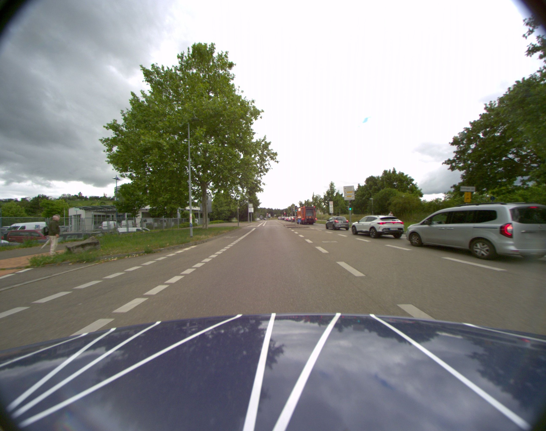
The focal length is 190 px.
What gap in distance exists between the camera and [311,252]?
8720mm

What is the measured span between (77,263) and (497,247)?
45.6 feet

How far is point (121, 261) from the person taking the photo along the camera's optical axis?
7.72 m

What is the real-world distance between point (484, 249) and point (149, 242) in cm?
1469

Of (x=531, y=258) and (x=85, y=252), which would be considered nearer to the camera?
(x=531, y=258)

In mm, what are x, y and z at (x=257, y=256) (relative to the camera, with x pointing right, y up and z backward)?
(-685, -1632, -7980)

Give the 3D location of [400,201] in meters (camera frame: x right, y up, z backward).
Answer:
(17.73, 2.26, -26.97)

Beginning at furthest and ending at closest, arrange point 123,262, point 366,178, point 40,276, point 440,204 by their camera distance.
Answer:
point 366,178 > point 440,204 > point 123,262 > point 40,276

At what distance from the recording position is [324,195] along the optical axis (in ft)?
114

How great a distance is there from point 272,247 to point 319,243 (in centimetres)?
313

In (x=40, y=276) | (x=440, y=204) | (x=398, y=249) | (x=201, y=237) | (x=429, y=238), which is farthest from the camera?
(x=440, y=204)

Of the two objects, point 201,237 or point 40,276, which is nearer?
point 40,276

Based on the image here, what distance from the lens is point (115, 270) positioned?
650 centimetres

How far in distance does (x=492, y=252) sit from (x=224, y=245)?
1091 cm

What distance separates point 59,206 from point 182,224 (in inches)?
831

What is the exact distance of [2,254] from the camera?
369 inches

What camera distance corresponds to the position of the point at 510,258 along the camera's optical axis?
547cm

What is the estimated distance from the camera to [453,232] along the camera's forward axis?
7015 mm

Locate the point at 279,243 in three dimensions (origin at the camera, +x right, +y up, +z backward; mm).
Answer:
(308, -1606, -11781)

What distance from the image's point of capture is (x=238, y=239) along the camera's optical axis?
14.2 metres

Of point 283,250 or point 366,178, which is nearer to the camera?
point 283,250

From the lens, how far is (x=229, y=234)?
18.3 metres

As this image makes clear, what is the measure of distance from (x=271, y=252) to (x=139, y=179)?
518 inches
